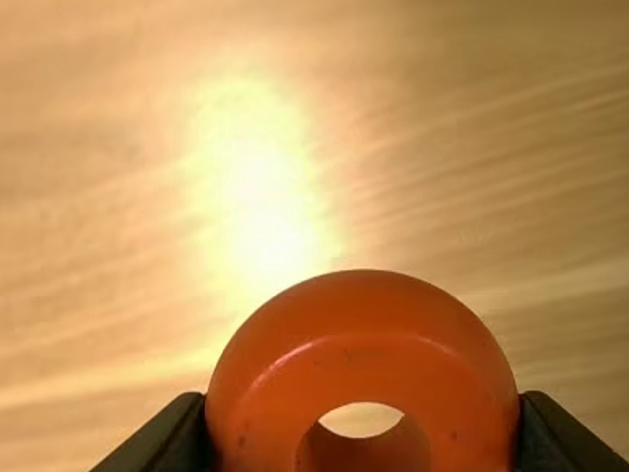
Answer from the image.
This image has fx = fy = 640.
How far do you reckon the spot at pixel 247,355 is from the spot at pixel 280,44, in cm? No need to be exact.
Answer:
It comes to 15 centimeters.
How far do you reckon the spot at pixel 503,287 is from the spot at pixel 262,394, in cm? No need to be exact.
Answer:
It comes to 17 centimeters.
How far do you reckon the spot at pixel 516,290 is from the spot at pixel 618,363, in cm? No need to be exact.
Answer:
It comes to 5 centimeters.
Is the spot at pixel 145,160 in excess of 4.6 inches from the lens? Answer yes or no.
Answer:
yes
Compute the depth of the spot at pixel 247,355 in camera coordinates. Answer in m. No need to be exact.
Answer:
0.09 meters or so.
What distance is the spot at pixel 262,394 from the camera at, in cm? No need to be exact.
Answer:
Close to 8 centimeters.
